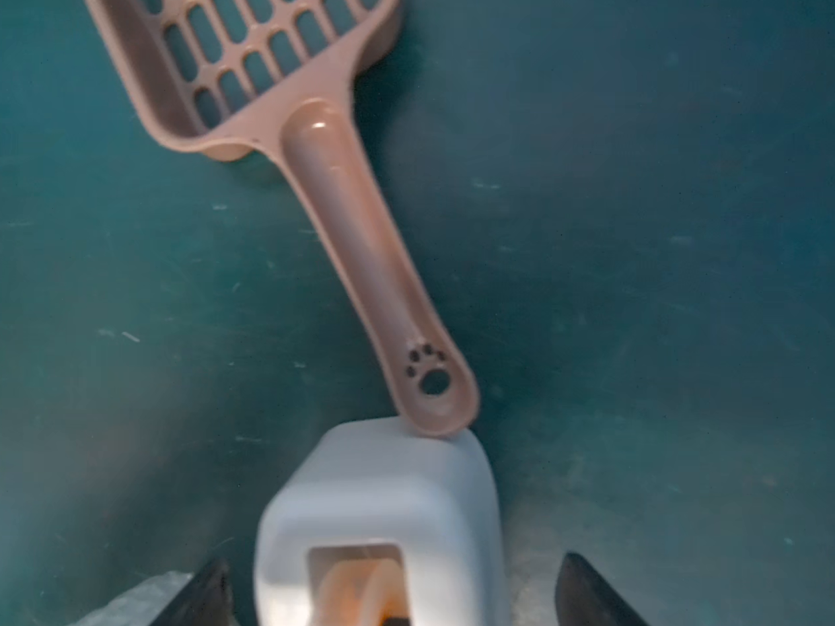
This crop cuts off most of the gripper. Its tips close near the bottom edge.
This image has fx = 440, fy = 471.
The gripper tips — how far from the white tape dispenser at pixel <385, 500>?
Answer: I'd put it at 2 centimetres.
